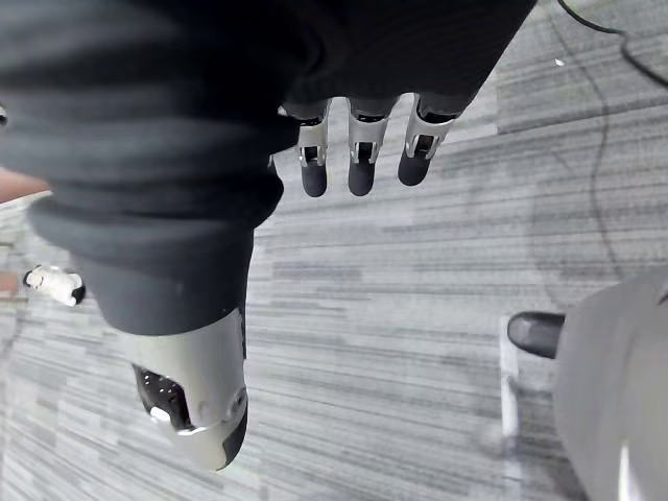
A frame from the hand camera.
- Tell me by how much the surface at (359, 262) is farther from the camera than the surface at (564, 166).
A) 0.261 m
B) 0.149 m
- B)
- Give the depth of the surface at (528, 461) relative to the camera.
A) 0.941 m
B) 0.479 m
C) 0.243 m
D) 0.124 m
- B)
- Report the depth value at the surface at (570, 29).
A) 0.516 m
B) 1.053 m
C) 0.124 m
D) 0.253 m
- A)
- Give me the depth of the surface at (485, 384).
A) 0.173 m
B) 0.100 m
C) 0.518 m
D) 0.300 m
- C)
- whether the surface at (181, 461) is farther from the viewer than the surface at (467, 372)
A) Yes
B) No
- A)
